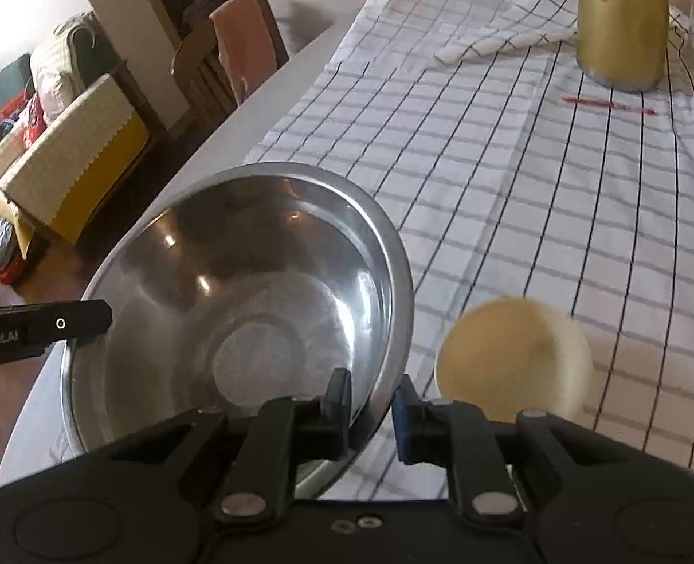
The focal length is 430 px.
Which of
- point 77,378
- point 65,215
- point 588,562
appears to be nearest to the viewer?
point 588,562

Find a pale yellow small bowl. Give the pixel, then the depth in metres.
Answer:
(516, 356), 0.334 metres

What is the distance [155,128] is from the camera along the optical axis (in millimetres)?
1969

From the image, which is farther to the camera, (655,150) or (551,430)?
(655,150)

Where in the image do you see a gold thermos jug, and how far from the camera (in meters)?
[620, 7], 0.392 meters

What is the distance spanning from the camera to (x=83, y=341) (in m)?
0.178

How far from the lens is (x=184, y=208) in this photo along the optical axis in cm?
19.8

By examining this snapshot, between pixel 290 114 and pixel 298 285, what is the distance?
1.675ft

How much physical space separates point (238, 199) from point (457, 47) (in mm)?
564

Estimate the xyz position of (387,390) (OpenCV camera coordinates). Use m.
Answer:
(0.012, 0.033, 0.128)

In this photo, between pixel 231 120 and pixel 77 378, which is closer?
pixel 77 378

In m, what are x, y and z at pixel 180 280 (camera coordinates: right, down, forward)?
(-0.085, -0.001, 0.205)

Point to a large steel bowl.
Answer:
(243,294)

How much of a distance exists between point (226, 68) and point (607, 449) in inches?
50.71

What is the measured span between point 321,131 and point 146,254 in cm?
43.5

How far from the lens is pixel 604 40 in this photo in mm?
447

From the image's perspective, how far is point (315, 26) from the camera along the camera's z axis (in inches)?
46.07

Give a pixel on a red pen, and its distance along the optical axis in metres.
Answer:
[609,105], 0.473 metres

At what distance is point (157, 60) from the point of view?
75.80 inches

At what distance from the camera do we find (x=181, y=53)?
0.928 metres

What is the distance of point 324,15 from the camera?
3.670ft
